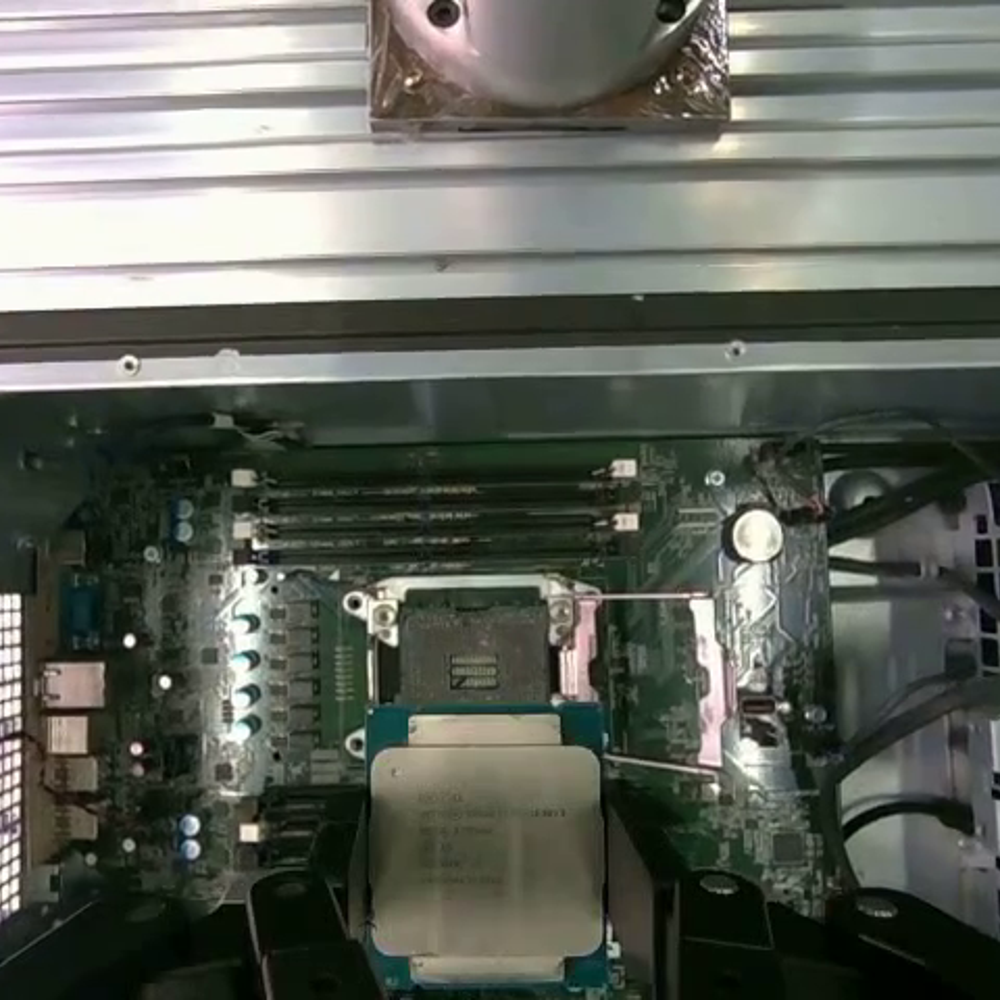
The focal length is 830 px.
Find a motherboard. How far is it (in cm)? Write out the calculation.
Position in the image: (263, 603)
Endpoints: (45, 667), (832, 677)
Apparent span = √((832 - 45)² + (677 - 667)²) = 787 px
Physical span ≈ 30.1 cm
Distance from the camera = focal length × physical span / apparent span = 830 × 30.1 / 787 = 31.7 cm
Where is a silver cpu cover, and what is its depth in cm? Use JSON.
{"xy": [486, 865], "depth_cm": 15.2}
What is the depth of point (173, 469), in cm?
33.7
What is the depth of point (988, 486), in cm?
32.4
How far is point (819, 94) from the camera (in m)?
0.36
